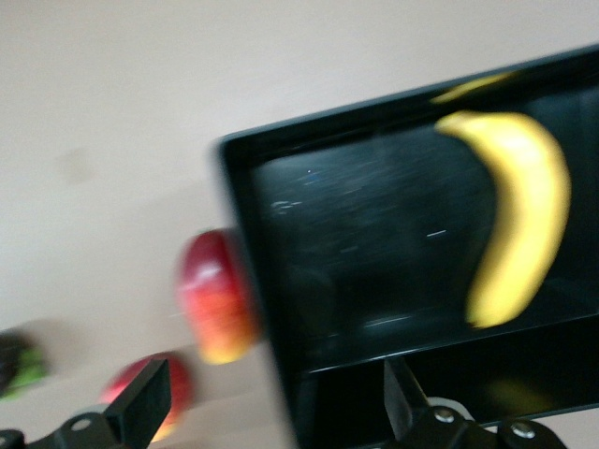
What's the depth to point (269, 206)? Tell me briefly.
Looks like 33.5 centimetres.

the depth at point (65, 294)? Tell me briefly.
Approximately 35.7 centimetres.

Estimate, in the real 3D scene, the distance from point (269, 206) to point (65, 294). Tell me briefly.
Estimated: 22.2 centimetres.

